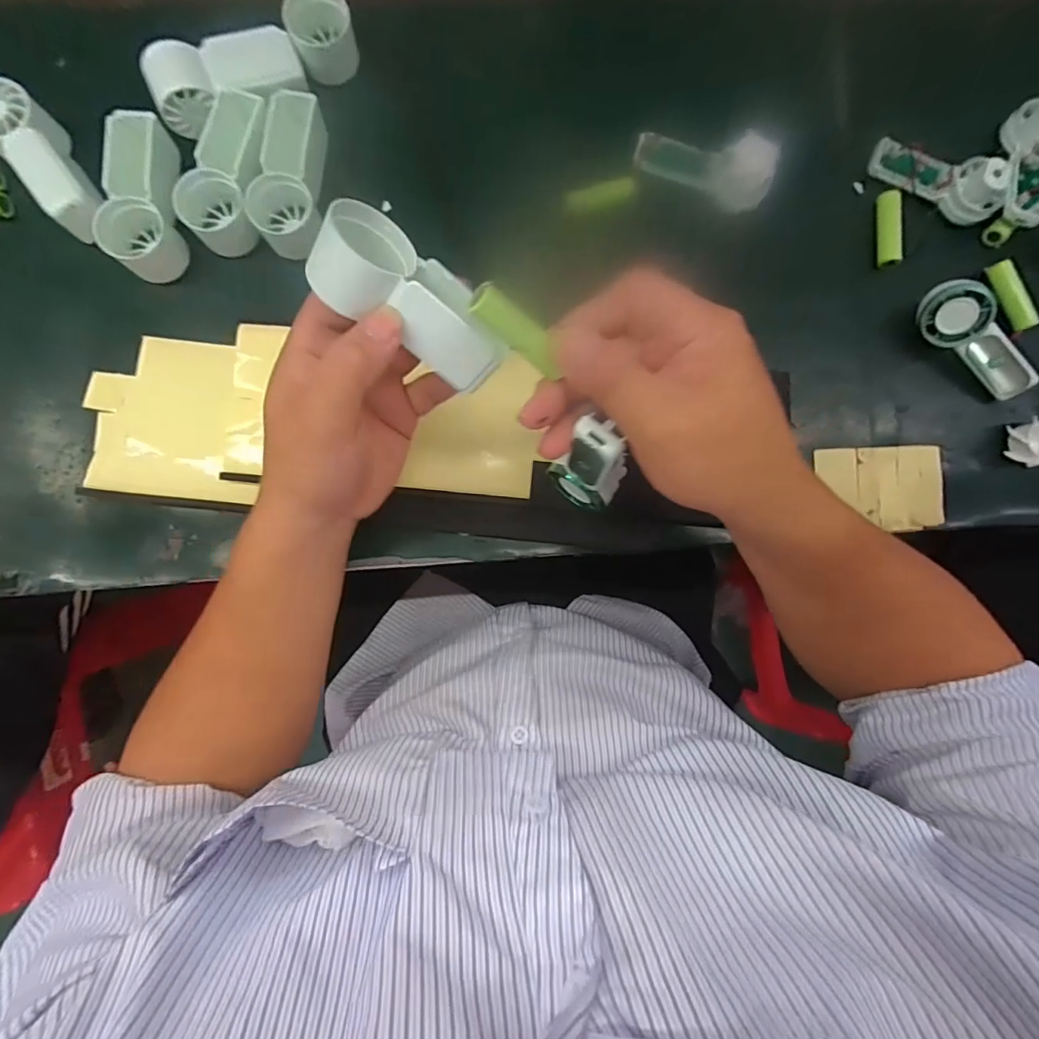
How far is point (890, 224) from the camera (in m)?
0.36
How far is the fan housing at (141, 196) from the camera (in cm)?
32.5
